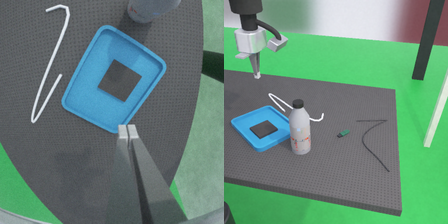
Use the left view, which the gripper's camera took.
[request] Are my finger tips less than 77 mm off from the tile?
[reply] no
